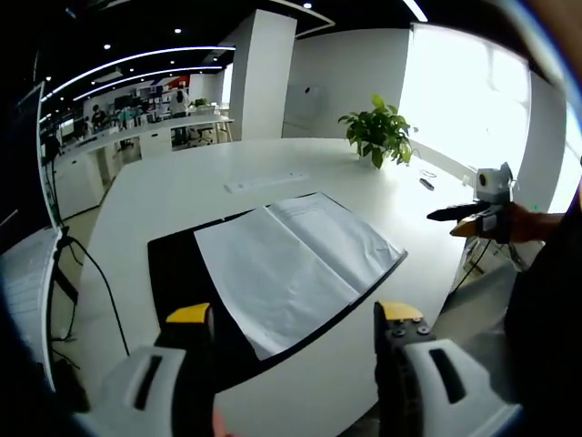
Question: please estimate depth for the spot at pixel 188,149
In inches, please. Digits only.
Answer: 34.2

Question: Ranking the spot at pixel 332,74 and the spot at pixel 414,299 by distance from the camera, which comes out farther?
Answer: spot at pixel 332,74

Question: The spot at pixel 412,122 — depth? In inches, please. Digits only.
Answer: 74.0

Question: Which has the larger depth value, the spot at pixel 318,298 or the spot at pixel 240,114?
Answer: spot at pixel 240,114

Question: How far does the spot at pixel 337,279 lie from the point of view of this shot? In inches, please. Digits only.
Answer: 12.0

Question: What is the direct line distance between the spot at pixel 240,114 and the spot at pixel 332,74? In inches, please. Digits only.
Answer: 64.3

